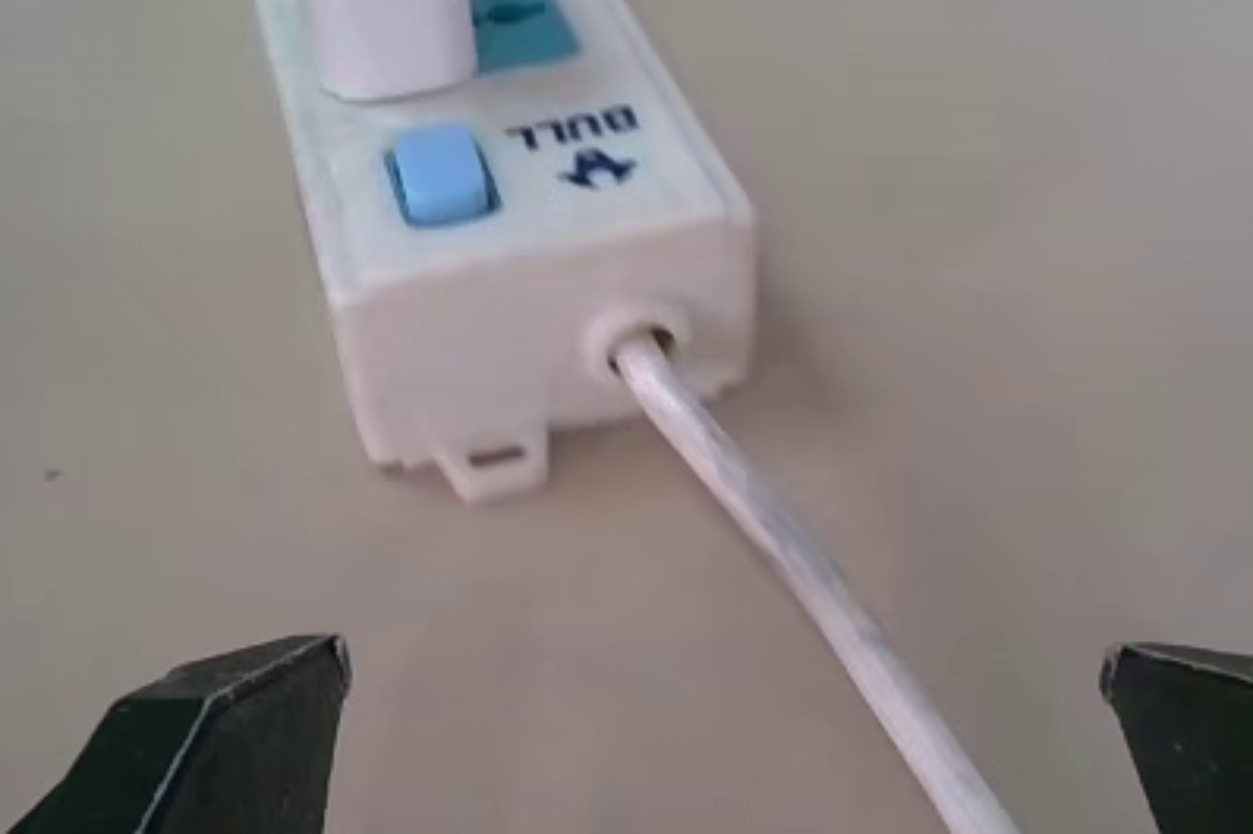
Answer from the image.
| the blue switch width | 0.5in |
